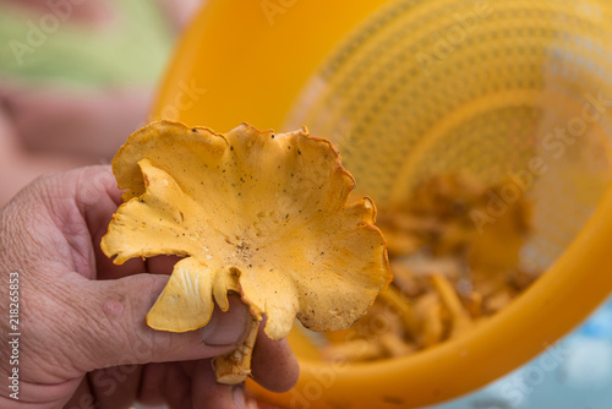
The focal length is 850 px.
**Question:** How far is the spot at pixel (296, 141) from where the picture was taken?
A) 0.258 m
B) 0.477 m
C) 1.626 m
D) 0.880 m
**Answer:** A) 0.258 m

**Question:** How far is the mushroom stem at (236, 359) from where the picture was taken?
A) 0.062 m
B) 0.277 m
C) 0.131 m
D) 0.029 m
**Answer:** B) 0.277 m

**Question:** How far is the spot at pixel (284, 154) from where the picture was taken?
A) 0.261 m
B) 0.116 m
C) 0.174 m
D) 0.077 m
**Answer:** A) 0.261 m

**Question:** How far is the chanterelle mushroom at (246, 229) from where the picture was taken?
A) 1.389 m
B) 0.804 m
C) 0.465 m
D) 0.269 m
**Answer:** D) 0.269 m

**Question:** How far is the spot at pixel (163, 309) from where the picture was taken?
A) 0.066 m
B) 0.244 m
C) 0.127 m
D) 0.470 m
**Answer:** B) 0.244 m

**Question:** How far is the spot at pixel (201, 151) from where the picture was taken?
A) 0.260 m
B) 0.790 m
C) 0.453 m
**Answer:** A) 0.260 m

